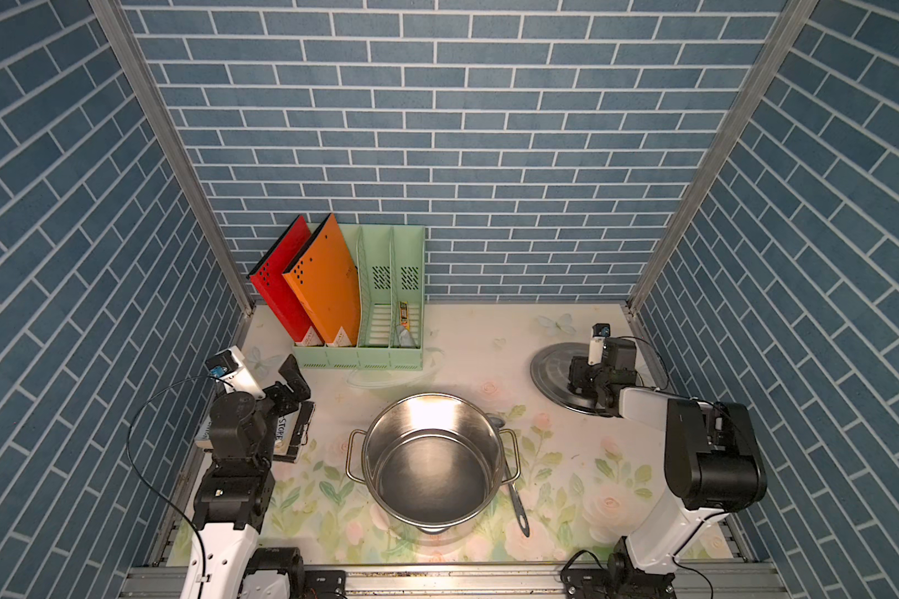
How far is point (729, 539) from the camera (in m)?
0.841
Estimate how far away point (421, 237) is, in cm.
105.7
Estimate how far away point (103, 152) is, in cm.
71.5
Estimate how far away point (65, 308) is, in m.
0.630
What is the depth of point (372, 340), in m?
1.140
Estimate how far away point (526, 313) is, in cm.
122.1
